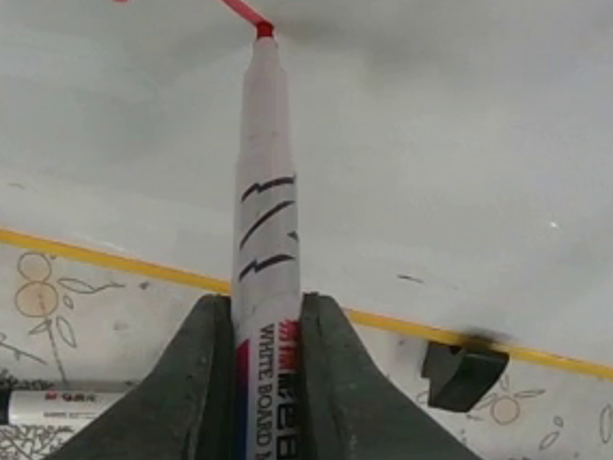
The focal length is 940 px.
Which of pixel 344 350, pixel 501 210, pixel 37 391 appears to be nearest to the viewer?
pixel 344 350

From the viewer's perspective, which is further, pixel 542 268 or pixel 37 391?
pixel 37 391

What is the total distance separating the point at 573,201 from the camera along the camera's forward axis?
21.2 cm

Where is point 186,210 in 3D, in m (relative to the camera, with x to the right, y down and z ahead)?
(-0.030, -0.005, 0.233)

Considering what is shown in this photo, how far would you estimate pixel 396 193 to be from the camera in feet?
0.713

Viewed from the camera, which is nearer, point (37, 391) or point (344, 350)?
point (344, 350)

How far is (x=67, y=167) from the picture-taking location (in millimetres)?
222

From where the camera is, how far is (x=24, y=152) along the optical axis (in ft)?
0.713

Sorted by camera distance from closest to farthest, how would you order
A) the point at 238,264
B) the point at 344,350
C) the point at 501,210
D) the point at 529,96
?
the point at 344,350
the point at 238,264
the point at 529,96
the point at 501,210

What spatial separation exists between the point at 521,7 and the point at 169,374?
96mm

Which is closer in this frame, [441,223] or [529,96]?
[529,96]

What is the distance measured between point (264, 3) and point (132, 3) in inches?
0.99

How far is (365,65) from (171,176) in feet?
0.201

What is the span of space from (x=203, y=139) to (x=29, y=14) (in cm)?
4.7

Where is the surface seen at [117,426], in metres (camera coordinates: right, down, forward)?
(-0.019, 0.019, 0.092)

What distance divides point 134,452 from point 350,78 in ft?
0.373

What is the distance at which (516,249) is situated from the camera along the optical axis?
0.231m

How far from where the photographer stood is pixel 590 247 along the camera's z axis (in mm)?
227

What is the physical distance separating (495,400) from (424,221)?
10.1 cm

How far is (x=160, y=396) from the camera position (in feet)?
0.330

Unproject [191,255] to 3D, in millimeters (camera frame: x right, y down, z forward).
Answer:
(-31, 7, 251)

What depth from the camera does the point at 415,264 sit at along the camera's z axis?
24.4 centimetres

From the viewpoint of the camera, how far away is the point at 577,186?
0.207 meters
